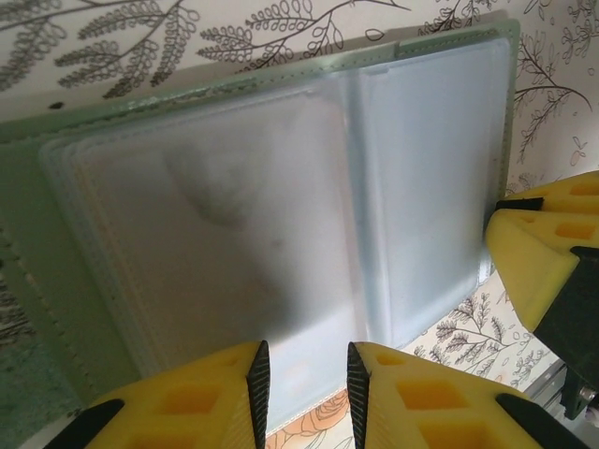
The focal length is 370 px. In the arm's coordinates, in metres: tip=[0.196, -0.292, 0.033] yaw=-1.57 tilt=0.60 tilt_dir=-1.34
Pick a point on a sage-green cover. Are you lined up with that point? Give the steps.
Sage-green cover: at (47, 271)
Going straight down, the gripper lands at: (278, 328)
Gap right in the image: about -0.050 m
Gap up in the image: about 0.031 m
Image right, in the arm's axes = (cos(yaw), sin(yaw)) = (cos(-1.57), sin(-1.57)) = (0.001, -1.000)
Image up, in the arm's axes = (-sin(yaw), cos(yaw)) = (1.000, 0.001)
Move = gap right * image right + gap up * image up = -0.050 * (0.001, -1.000) + 0.031 * (1.000, 0.001) = (0.031, 0.050) m
Goal = tip + move = (0.196, -0.292) + (0.031, 0.050) = (0.227, -0.242) m
Distance to move = sqrt(0.031^2 + 0.050^2) = 0.059 m
Lined up (within 0.02 m)? 0.059 >= 0.02, so no
